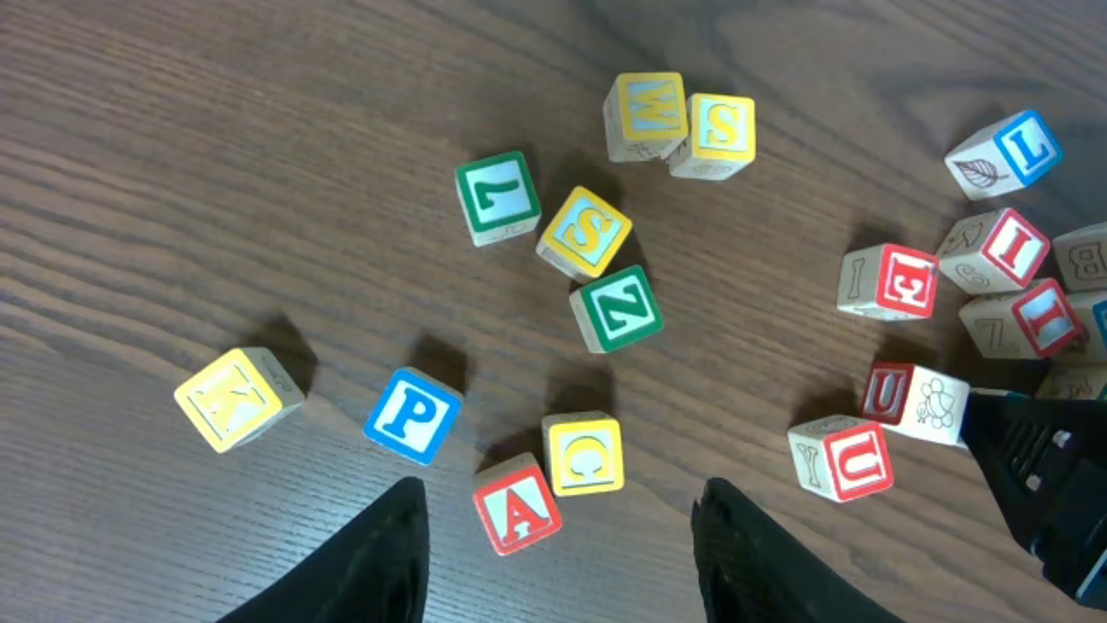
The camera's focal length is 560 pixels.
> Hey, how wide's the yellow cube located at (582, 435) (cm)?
3.1 centimetres or so.
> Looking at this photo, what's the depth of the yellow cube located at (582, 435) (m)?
Estimated at 0.234 metres.
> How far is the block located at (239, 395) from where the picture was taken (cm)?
Somewhere near 21.6 centimetres.
